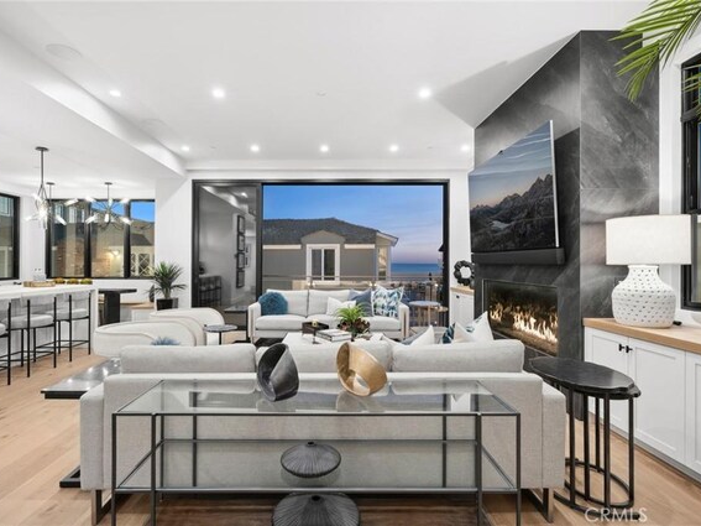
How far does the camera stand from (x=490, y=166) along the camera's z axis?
4256 mm

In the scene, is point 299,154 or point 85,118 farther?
point 299,154

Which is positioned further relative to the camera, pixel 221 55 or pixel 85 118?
pixel 85 118

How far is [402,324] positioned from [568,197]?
105 inches

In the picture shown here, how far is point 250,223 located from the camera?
6.97 meters

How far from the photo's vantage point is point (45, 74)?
3.44 metres

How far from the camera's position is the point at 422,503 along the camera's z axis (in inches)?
79.0

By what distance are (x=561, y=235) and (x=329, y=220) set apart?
9.00 metres

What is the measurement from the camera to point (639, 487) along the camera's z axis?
217cm

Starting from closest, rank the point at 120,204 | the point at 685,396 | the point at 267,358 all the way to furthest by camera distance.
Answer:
the point at 267,358
the point at 685,396
the point at 120,204

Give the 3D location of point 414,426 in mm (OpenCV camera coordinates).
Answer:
(305, 771, 1898)

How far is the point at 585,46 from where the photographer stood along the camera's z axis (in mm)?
3024

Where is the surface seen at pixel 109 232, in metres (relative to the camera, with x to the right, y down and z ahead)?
(-4.91, -0.63, 8.31)

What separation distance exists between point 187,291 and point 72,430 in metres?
4.00

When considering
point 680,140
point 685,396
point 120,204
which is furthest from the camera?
point 120,204

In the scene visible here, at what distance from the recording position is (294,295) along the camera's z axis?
5.90m

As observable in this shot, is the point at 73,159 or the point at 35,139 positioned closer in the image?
the point at 35,139

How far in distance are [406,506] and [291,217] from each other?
1013 cm

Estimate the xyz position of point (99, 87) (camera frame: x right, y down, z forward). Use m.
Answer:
(-2.43, -1.70, 3.95)

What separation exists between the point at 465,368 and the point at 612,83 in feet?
8.34

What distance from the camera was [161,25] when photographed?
9.63 feet

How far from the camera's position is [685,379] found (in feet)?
7.26

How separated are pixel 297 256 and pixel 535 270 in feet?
26.0
